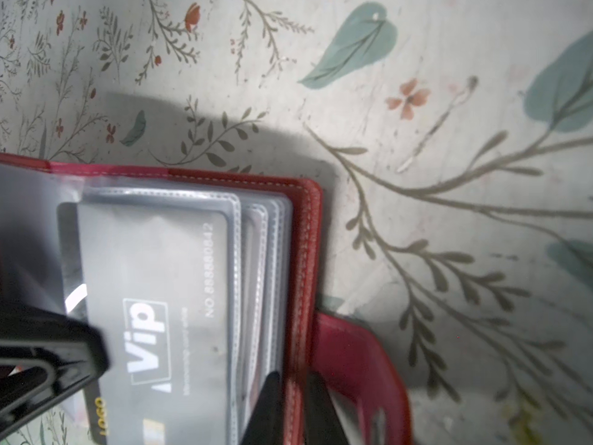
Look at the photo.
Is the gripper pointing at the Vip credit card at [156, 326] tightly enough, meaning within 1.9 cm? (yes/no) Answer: No
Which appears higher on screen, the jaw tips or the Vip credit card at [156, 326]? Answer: The Vip credit card at [156, 326]
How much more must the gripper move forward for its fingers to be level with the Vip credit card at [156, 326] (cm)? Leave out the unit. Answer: 0.6
